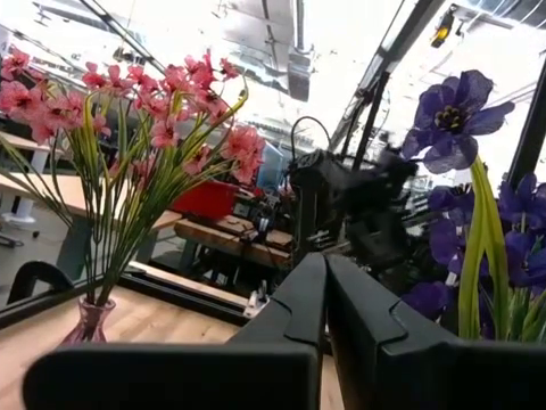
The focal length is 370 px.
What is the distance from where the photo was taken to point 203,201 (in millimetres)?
2141

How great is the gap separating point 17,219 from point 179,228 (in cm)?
273.7

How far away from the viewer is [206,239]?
1.842 m

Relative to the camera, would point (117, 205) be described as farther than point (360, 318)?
Yes

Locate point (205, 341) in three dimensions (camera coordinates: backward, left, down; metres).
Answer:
(-0.643, 0.117, 0.236)

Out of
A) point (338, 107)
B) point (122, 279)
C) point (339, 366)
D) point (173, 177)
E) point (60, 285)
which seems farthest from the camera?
point (338, 107)

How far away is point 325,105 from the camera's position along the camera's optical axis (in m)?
4.921

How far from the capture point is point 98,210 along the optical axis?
406 millimetres

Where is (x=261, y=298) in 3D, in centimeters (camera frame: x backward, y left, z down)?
(-87.7, 2.8, 22.3)

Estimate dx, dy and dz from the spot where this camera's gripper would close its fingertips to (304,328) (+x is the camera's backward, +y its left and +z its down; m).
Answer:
(0.046, 0.011, 0.001)

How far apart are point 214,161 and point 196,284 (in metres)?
0.585

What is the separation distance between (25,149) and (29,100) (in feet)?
10.855

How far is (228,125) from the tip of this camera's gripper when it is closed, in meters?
0.299

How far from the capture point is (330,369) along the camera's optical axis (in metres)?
0.671

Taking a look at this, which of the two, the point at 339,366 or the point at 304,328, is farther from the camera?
the point at 339,366

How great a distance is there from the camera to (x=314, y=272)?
3.45 inches

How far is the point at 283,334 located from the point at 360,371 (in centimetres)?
2.1

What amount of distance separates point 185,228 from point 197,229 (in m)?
0.057

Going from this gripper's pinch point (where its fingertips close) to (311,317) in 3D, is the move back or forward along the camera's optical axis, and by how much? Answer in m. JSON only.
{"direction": "back", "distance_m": 0.042}

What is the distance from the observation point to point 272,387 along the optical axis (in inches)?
1.37

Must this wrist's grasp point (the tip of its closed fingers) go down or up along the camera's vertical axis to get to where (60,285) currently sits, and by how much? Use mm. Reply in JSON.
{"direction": "down", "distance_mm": 114}

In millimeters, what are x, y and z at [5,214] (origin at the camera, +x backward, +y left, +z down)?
(-3638, 2554, 93)

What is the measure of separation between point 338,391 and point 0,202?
13.579 ft

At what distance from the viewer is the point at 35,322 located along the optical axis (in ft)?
1.784

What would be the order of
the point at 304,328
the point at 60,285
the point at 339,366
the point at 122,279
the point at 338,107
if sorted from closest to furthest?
the point at 304,328
the point at 339,366
the point at 60,285
the point at 122,279
the point at 338,107

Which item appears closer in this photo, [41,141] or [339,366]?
[339,366]

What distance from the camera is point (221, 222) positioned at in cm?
218.1
